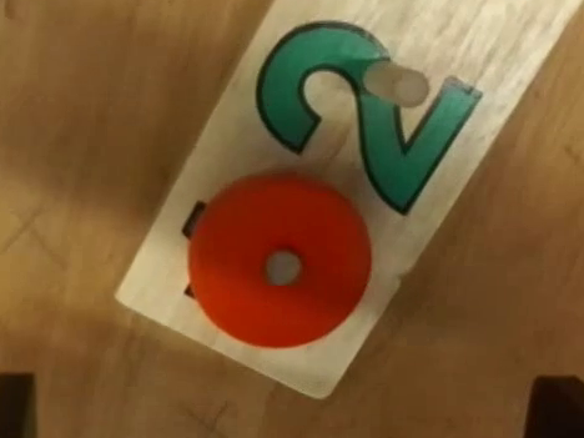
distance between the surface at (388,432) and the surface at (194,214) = 7.1 cm.
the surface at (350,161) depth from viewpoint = 20.0 cm.
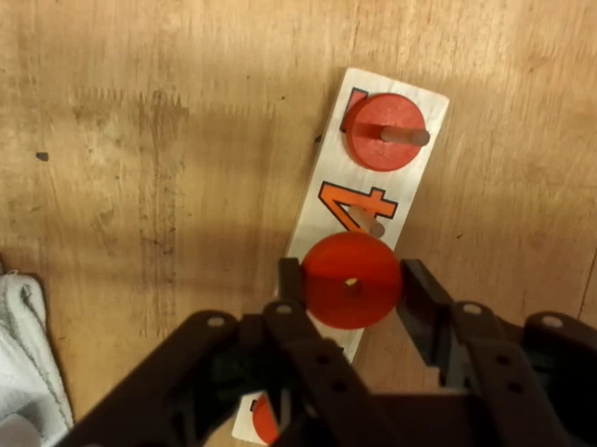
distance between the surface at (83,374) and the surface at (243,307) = 10.3 cm.
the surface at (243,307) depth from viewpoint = 25.7 cm.
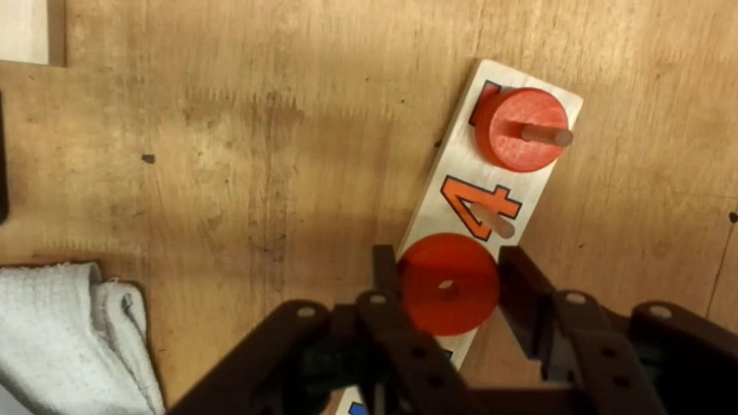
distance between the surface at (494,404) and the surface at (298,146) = 17.2 cm.
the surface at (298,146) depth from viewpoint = 23.8 cm.
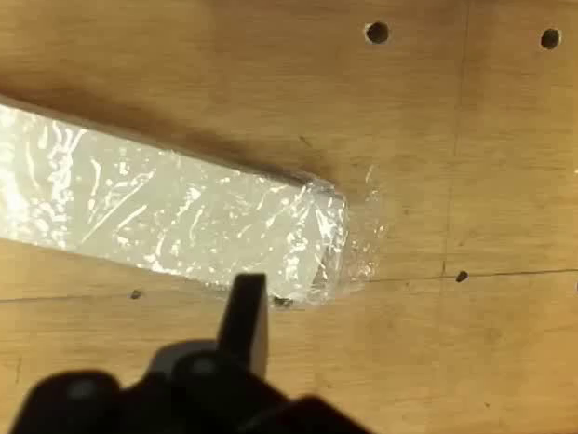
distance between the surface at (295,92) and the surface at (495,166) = 10.2 cm.
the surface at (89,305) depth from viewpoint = 32.1 cm.
